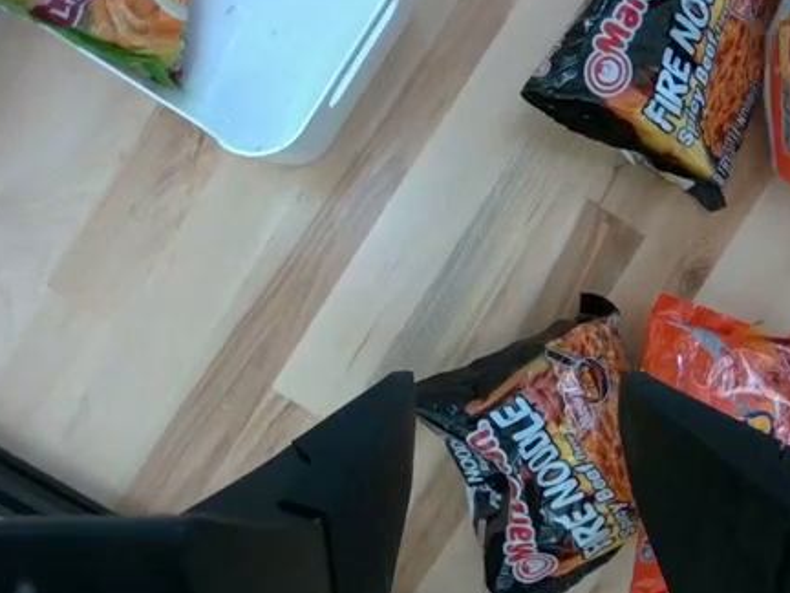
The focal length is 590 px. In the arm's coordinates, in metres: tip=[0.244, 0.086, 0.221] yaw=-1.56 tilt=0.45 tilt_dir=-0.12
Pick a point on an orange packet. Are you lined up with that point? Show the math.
Orange packet: at (736, 374)
Going straight down, the gripper lands at: (463, 371)
Error right in the image: about 0.134 m
Error up in the image: about -0.002 m
Image right, in the arm's axes = (cos(yaw), sin(yaw)) = (cos(-1.56), sin(-1.56)) = (0.011, -1.000)
Image up, in the arm's axes = (-sin(yaw), cos(yaw)) = (1.000, 0.011)
Move = error right * image right + error up * image up = 0.134 * (0.011, -1.000) + (-0.002) * (1.000, 0.011) = (-0.001, -0.134) m
Target = tip + move = (0.244, 0.086) + (-0.001, -0.134) = (0.243, -0.048) m
Length of the move = sqrt((-0.001)^2 + (-0.134)^2) = 0.134 m
Lined up (within 0.02 m)? 0.134 >= 0.02, so no
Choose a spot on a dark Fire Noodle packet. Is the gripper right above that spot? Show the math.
Dark Fire Noodle packet: at (540, 484)
Going straight down, the gripper lands at: (463, 371)
Error right in the image: about 0.035 m
Error up in the image: about -0.054 m
Image right, in the arm's axes = (cos(yaw), sin(yaw)) = (cos(-1.56), sin(-1.56)) = (0.011, -1.000)
Image up, in the arm's axes = (-sin(yaw), cos(yaw)) = (1.000, 0.011)
Move = error right * image right + error up * image up = 0.035 * (0.011, -1.000) + (-0.054) * (1.000, 0.011) = (-0.054, -0.036) m
Target = tip + move = (0.244, 0.086) + (-0.054, -0.036) = (0.190, 0.050) m
Length of the move = sqrt((-0.054)^2 + (-0.036)^2) = 0.065 m
Lined up (within 0.02 m)? 0.065 >= 0.02, so no
